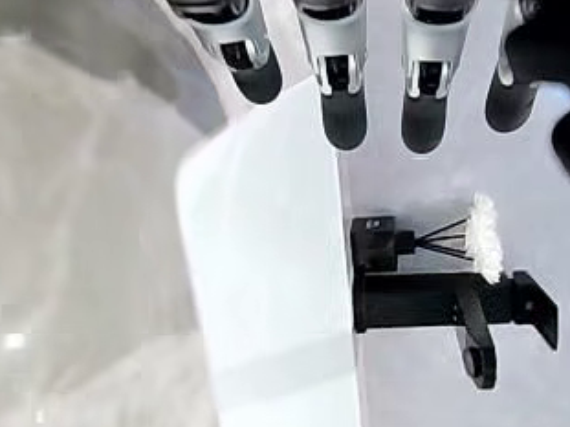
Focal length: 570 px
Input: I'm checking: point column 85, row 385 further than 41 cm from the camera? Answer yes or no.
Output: no
